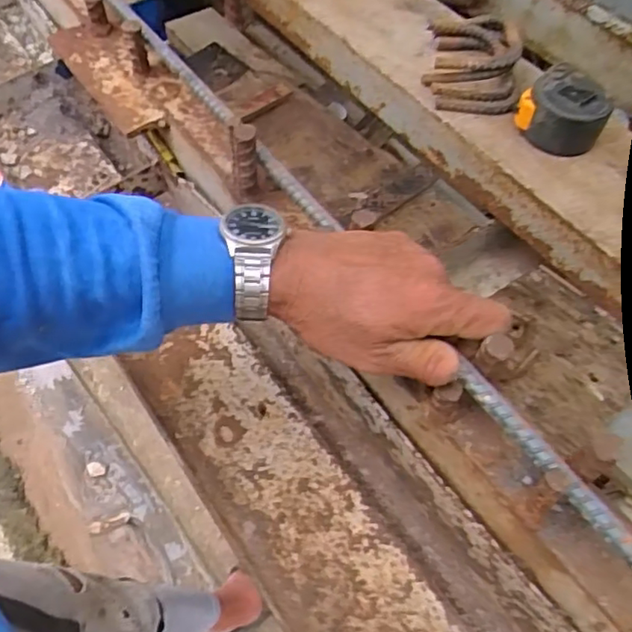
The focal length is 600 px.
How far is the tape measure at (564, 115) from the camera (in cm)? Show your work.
Edge pixels: (521, 94), (597, 139)
True size ≈ 7.5 cm
Size in pixels = √((597 - 521)² + (139 - 94)²) = 88 px
Distance = focal length × true size / size in pixels = 600 × 7.5 / 88 = 51.1 cm
